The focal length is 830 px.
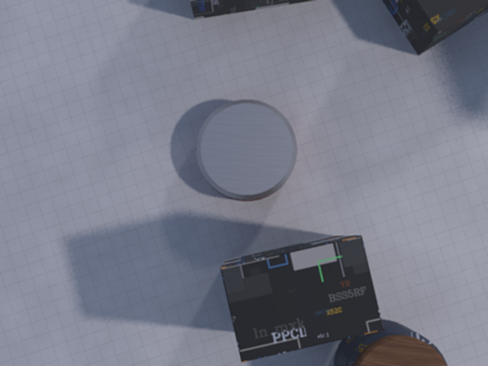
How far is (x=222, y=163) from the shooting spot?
0.690 meters

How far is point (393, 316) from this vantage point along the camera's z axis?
28.22 inches

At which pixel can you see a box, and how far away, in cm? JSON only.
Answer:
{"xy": [300, 296], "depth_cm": 54.9}

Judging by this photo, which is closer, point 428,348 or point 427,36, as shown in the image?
point 428,348

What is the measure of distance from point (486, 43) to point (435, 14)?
0.328 feet

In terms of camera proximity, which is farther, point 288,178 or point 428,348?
point 288,178

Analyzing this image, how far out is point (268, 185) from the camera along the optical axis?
689mm

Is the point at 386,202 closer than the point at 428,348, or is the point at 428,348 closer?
the point at 428,348

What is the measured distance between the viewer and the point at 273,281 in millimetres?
550

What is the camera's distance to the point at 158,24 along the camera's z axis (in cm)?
73.3

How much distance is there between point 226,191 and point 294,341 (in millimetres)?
179

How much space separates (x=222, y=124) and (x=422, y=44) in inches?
7.22

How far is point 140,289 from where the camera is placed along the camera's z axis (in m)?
0.718

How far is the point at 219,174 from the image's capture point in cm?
68.9

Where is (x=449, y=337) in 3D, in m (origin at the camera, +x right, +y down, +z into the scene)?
(0.178, 0.133, 0.716)

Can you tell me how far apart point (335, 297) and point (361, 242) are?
4.0 centimetres

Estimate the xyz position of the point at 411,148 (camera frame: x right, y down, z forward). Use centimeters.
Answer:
(14.7, -3.0, 72.6)

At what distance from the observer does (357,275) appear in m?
0.550
